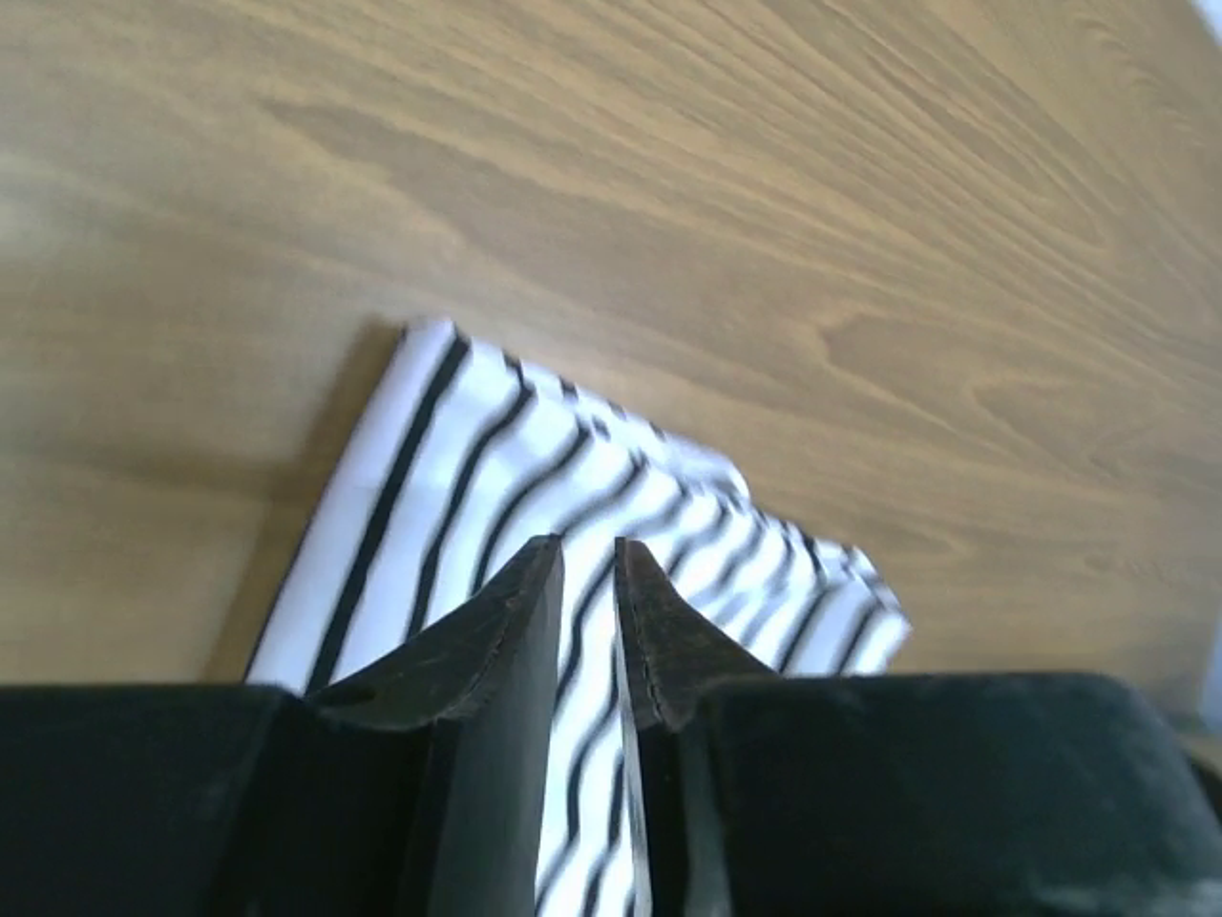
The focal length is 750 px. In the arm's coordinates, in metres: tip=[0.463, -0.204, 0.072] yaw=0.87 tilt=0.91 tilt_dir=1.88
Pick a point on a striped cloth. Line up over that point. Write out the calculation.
Striped cloth: at (478, 453)
Spot straight below the gripper: (475, 506)
Error right in the image ≈ 0.000 m
Error up in the image ≈ 0.013 m
Image right, in the arm's axes = (cos(yaw), sin(yaw)) = (cos(0.87), sin(0.87)) = (0.645, 0.764)
Image up, in the arm's axes = (-sin(yaw), cos(yaw)) = (-0.764, 0.645)
Move = error right × image right + error up × image up = 0.000 × (0.645, 0.764) + 0.013 × (-0.764, 0.645) = (-0.010, 0.008) m
Goal = tip + move = (0.463, -0.204) + (-0.010, 0.008) = (0.453, -0.196) m
Distance to move = √((-0.010)² + 0.008²) = 0.013 m
Lined up to begin with (within 0.02 m)? 0.013 < 0.02, so yes
